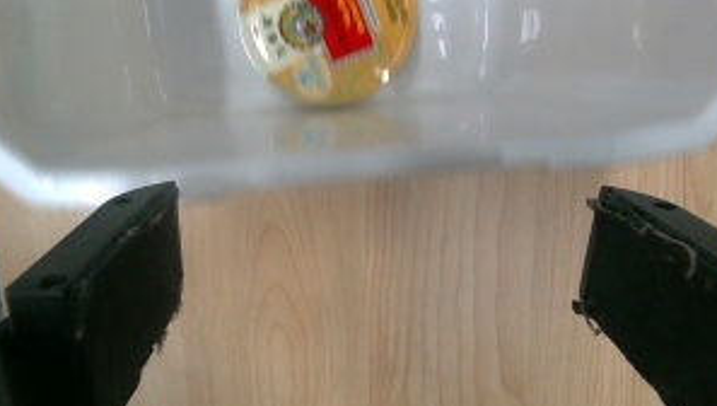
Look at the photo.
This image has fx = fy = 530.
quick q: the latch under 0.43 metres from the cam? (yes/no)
I can't spot any latch.
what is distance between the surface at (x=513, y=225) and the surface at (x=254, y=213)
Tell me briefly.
Straight line: 0.129 metres.
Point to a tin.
(x=329, y=10)
